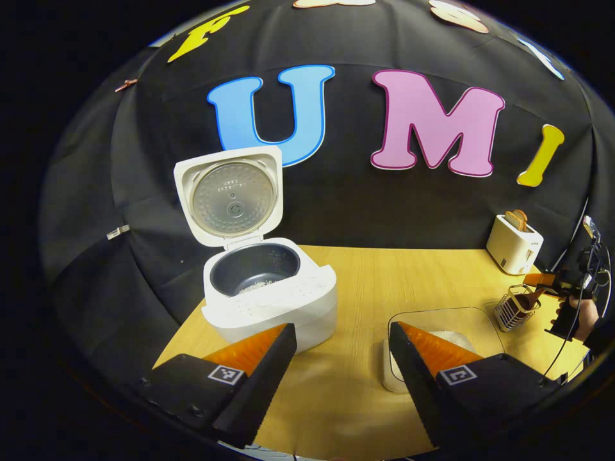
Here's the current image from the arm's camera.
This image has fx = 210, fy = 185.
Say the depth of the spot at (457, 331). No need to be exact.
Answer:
approx. 30 centimetres
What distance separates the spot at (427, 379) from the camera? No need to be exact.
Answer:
approx. 6 centimetres
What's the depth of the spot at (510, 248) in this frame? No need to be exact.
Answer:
approx. 40 centimetres
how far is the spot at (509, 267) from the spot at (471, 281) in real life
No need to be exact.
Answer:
approx. 17 centimetres
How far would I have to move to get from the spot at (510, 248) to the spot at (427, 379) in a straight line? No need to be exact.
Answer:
approx. 66 centimetres
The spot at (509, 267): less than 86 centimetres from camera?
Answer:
yes
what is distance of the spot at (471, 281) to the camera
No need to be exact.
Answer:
approx. 45 centimetres
